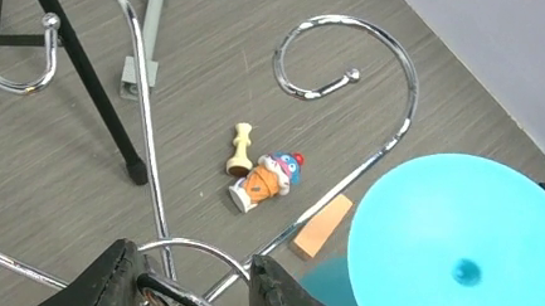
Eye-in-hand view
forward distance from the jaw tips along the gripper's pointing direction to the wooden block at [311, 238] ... 22.1 cm
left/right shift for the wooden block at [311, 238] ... right: 10.4 cm
